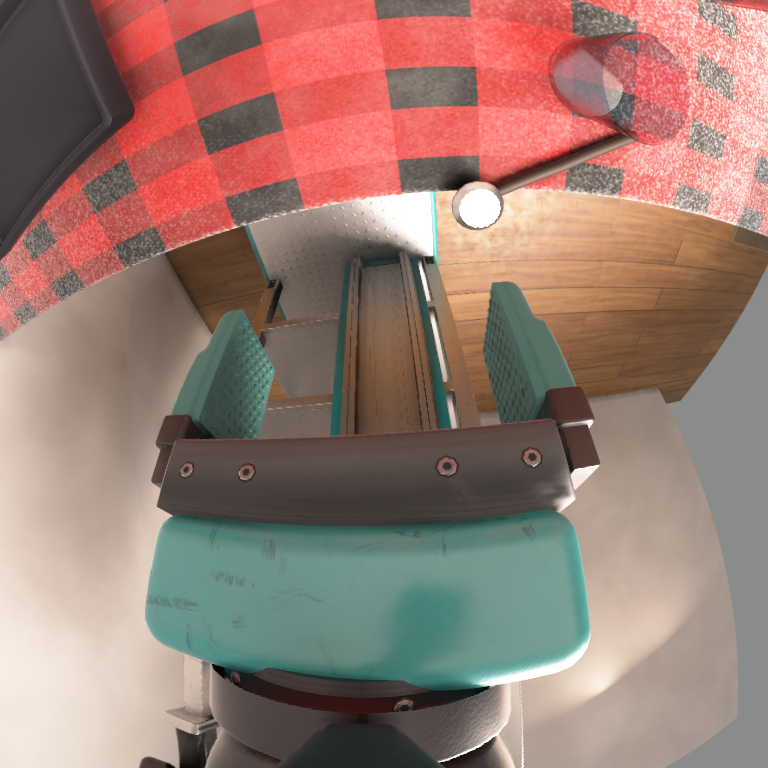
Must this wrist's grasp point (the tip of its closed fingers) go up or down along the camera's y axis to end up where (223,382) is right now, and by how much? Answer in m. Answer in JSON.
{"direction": "down", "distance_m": 0.021}

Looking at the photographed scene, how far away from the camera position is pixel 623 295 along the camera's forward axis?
119.4 cm

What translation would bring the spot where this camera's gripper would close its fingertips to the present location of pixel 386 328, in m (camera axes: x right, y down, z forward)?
(0.012, -0.106, 0.619)

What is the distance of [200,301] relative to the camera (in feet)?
3.853

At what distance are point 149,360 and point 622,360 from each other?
2.265 meters

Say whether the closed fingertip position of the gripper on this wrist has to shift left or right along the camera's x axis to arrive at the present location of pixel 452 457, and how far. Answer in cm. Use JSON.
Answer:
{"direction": "right", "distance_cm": 2.0}

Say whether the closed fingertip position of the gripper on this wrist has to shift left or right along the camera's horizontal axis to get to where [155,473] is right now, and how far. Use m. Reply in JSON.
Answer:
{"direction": "left", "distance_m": 0.060}

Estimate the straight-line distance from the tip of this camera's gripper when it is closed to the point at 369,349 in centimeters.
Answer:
58.7

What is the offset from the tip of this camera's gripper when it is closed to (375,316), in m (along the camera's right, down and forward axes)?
(-0.014, -0.141, 0.652)

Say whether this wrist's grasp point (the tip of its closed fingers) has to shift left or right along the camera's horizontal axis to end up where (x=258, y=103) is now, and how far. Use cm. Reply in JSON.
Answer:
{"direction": "left", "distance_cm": 9.9}

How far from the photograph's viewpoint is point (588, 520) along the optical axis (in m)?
1.382

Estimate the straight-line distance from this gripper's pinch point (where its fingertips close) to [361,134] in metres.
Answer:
0.211

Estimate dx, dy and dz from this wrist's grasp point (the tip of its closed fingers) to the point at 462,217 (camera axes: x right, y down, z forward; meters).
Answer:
(0.077, -0.128, 0.133)

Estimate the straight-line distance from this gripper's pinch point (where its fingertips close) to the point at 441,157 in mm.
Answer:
217

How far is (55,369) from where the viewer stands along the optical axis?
52.0 centimetres

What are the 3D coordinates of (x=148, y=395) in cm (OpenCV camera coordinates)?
(-77.7, 3.8, 88.9)

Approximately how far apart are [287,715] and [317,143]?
0.326 m

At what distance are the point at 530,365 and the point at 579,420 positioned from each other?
21 millimetres

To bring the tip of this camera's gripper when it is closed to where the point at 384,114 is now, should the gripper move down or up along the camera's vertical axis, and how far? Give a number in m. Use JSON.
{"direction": "up", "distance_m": 0.202}

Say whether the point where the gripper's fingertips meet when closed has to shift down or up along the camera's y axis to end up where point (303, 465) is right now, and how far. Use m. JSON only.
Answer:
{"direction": "down", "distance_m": 0.039}
